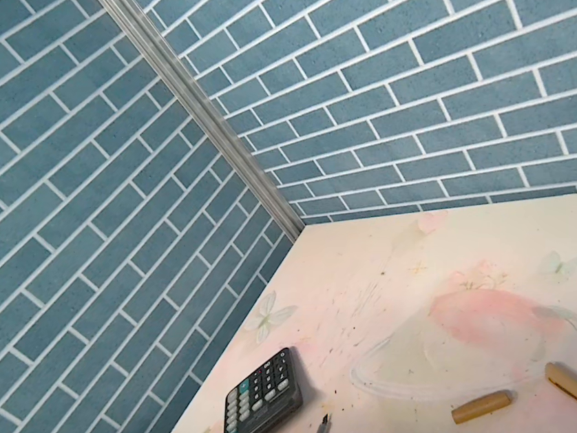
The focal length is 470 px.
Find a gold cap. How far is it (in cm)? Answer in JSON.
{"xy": [483, 407], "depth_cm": 45.6}
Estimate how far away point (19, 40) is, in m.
0.672
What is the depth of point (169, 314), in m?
0.805
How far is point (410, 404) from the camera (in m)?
0.517
